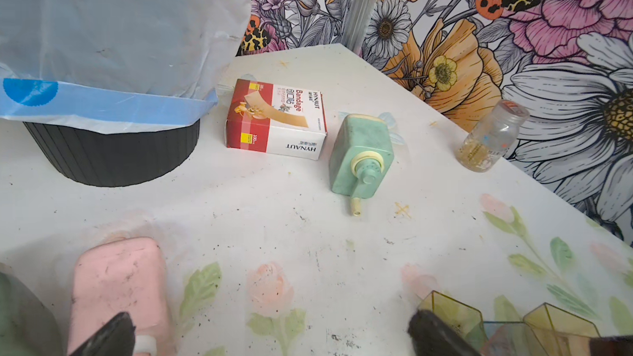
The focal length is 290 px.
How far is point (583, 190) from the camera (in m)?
0.444
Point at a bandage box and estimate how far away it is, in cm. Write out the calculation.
Location: (275, 117)
Opposite edges: (228, 112), (326, 127)
Size in pixels = sqrt((326 - 228)**2 + (127 - 112)**2) = 99 px
Actual size ~ 13.2 cm
Distance from the camera = focal length * actual size / size in pixels = 290 * 13.2 / 99 = 38.7 cm
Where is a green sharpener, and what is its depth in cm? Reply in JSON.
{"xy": [363, 147], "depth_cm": 31.1}
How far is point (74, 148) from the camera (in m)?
0.278
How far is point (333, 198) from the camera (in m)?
0.361
